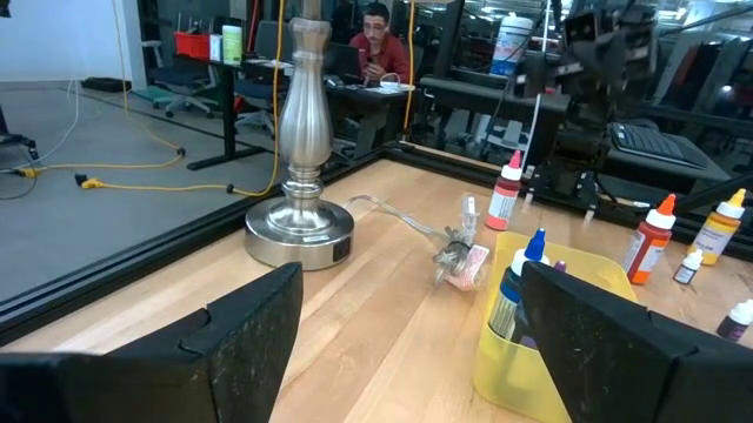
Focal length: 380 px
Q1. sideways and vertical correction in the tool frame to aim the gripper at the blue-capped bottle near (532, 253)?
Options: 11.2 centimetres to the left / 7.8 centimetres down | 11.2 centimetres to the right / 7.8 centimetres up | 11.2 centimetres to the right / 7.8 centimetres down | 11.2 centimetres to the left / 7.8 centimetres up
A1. 11.2 centimetres to the right / 7.8 centimetres down

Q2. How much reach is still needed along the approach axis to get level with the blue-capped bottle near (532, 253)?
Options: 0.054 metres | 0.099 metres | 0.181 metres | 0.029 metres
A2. 0.181 metres

